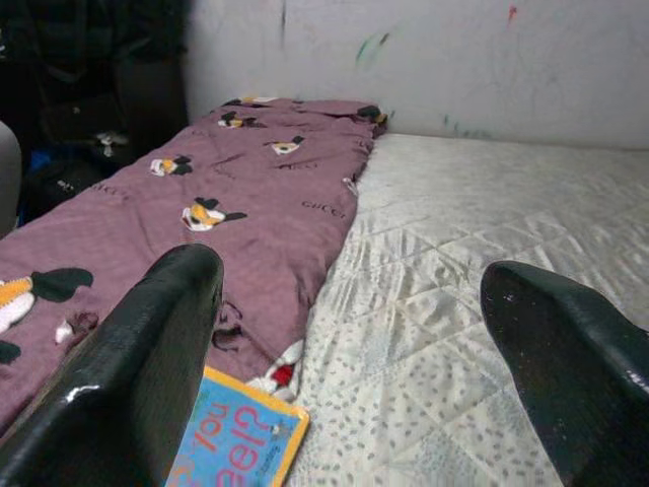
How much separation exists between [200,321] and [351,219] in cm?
77.6

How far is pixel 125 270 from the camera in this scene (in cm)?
65.9

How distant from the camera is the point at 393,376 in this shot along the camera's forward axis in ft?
1.65

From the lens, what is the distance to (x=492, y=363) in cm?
52.2

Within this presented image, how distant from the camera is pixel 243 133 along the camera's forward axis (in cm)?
128.6

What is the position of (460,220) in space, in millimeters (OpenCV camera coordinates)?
(286, -48, 872)

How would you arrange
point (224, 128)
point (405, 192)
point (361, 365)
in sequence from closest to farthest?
point (361, 365) → point (405, 192) → point (224, 128)

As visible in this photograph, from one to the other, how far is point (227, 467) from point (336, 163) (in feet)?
2.65

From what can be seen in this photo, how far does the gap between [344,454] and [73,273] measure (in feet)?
1.67

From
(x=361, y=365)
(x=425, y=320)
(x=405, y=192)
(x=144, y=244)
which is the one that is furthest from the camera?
(x=405, y=192)

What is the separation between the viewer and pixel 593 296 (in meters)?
0.07

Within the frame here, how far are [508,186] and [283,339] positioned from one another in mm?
785

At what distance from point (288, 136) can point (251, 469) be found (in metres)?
1.03

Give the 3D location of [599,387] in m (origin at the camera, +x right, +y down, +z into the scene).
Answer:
(0.041, 0.022, 0.062)

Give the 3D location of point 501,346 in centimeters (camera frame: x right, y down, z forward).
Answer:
(4.0, 2.4, 9.4)

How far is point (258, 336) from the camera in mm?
512

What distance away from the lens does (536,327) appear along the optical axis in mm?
79

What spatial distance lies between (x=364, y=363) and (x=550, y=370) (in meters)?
0.47

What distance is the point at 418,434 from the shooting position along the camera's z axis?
0.44 m

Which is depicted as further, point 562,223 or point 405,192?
point 405,192

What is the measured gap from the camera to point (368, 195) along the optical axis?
3.190ft

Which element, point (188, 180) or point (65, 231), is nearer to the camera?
point (65, 231)

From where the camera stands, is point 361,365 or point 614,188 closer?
point 361,365
